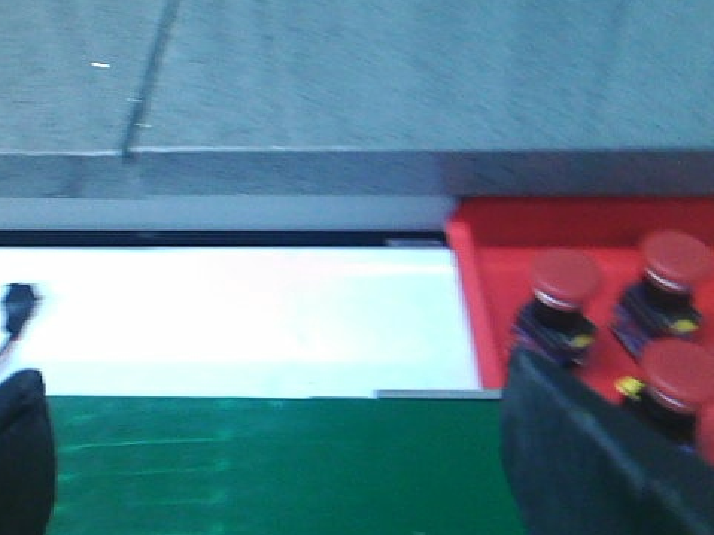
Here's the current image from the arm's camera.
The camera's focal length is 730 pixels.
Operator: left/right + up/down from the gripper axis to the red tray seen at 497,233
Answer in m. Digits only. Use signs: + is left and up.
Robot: (-0.153, -0.120)
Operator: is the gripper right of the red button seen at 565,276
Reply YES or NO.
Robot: NO
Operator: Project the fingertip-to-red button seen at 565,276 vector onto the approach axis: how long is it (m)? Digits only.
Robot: 0.265
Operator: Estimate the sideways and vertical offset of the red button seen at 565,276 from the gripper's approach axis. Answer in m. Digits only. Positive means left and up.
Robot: (-0.155, -0.099)
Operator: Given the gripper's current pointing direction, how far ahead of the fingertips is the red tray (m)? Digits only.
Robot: 0.378
